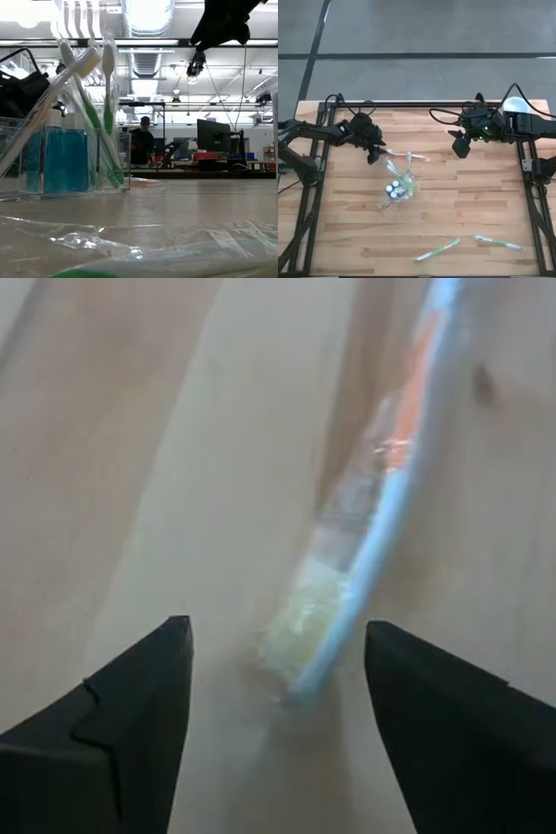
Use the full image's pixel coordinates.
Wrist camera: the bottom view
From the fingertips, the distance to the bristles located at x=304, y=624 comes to 2 centimeters.
